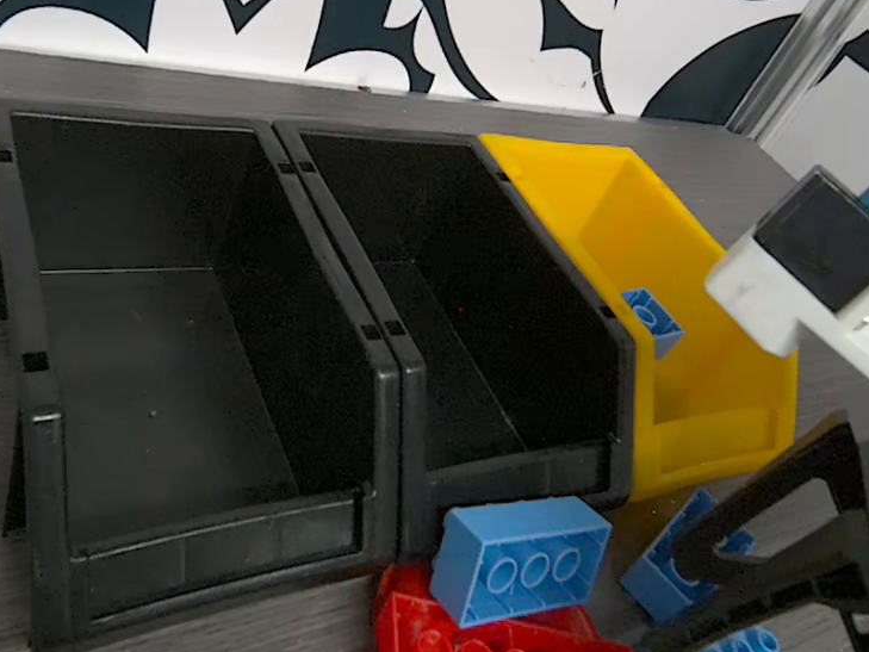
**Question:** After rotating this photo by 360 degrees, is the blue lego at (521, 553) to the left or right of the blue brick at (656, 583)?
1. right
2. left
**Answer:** 2. left

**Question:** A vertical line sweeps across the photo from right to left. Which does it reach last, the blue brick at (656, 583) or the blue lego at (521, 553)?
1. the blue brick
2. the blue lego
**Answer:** 2. the blue lego

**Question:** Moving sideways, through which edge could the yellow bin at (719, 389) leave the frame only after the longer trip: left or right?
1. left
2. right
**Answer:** 1. left

